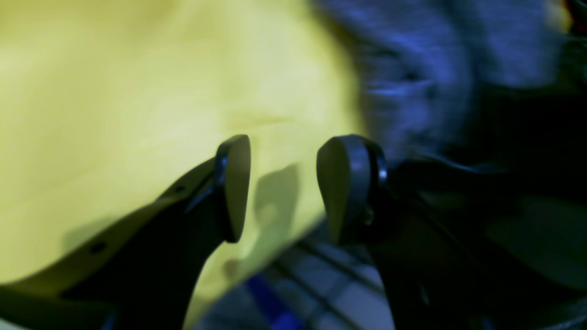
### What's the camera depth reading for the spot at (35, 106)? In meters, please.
0.10 meters

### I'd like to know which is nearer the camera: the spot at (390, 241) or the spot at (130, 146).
the spot at (390, 241)

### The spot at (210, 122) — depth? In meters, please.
0.13 meters

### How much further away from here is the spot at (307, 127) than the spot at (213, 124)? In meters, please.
0.03 meters

